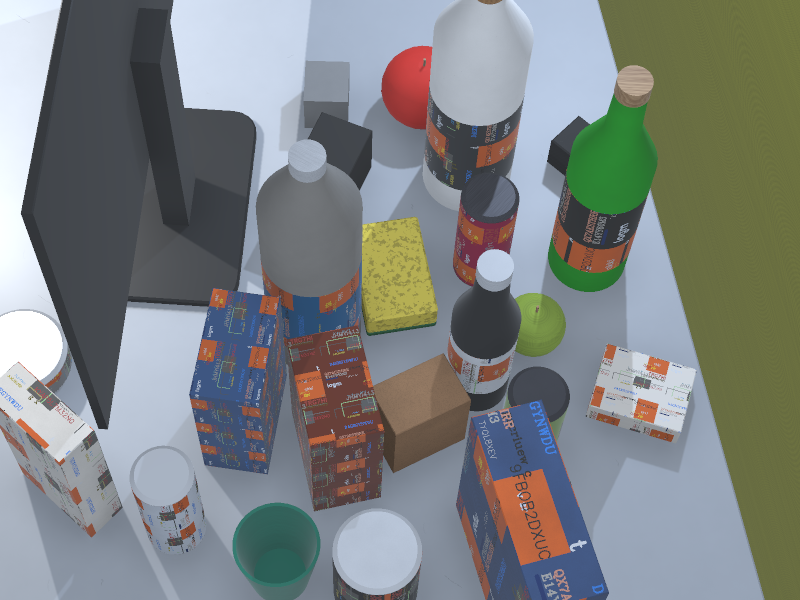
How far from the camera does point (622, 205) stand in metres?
1.41

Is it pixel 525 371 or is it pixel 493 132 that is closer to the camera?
pixel 525 371

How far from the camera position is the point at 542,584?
47.76 inches

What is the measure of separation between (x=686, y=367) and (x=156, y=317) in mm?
501

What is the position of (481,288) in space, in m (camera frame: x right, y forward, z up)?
(0.067, 1.321, 0.009)

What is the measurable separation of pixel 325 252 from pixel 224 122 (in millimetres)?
364

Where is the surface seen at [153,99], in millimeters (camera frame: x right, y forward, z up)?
(-211, 1376, 171)

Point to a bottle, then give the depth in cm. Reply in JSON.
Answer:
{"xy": [485, 331], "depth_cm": 136.3}

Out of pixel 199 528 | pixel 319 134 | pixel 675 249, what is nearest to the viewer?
pixel 199 528

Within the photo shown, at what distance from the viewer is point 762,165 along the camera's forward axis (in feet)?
6.04

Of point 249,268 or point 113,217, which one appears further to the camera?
point 249,268

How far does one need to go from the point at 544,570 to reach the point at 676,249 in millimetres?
1096

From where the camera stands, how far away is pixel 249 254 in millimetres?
1567

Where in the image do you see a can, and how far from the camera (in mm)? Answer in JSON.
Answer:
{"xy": [168, 499], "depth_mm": 1311}

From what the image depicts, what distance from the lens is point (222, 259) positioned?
155.3cm

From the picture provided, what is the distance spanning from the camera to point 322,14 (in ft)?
5.58

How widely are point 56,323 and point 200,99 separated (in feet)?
0.98

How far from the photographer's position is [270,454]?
4.798 feet

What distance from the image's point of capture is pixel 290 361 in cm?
135.2
